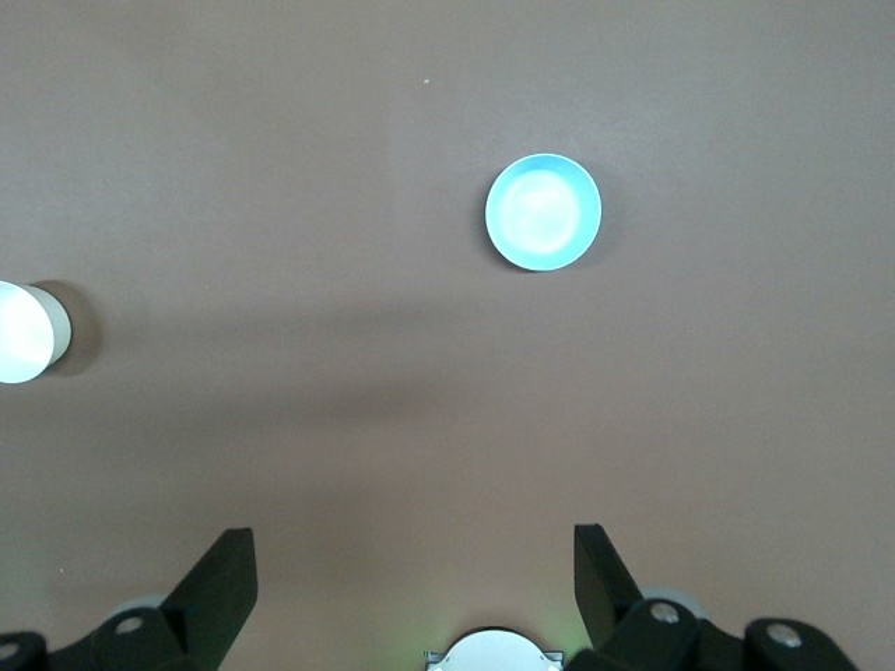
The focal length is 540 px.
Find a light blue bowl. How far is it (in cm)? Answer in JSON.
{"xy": [541, 208], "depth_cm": 60.3}
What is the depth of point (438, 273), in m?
0.63
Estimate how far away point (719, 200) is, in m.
0.60
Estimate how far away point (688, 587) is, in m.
0.70
